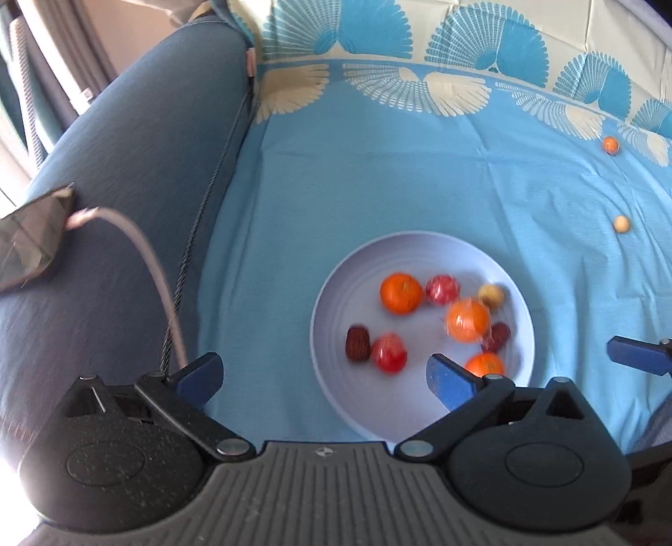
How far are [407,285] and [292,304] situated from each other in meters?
0.10

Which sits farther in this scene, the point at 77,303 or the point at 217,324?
the point at 217,324

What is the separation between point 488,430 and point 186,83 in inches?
16.31

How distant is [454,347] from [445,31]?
53.2 cm

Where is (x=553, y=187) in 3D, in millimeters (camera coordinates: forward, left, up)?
(341, -318, 130)

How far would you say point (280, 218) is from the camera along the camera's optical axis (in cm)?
32.8

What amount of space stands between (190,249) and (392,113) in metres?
0.36

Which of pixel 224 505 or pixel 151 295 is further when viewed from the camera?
pixel 151 295

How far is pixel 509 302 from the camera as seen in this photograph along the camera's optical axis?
25.7 cm

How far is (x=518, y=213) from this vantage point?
32.4cm

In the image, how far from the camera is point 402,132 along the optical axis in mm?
400

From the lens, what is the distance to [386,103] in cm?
43.9

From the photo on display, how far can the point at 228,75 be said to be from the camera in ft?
1.21

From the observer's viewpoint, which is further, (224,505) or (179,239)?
(179,239)

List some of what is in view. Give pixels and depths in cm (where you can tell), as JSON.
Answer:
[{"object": "pale lilac plate", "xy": [336, 319], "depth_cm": 26.4}, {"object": "patterned cloth", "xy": [420, 168], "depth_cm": 36.5}, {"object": "phone", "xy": [34, 240]}, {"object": "blue sofa armrest", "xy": [126, 189], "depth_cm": 20.7}, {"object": "small yellow fruit", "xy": [491, 295], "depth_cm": 25.4}]

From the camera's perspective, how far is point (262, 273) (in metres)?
0.29

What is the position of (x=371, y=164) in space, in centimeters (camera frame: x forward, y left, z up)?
(37.1, -5.6, 14.5)

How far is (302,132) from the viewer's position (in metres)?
0.41
